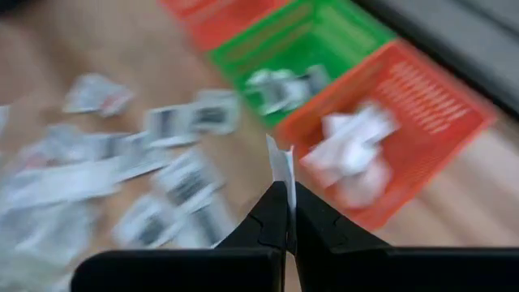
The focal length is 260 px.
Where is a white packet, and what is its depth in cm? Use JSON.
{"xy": [170, 125], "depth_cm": 29.7}
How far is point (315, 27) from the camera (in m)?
0.324
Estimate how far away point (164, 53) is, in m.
0.340
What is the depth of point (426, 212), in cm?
24.5
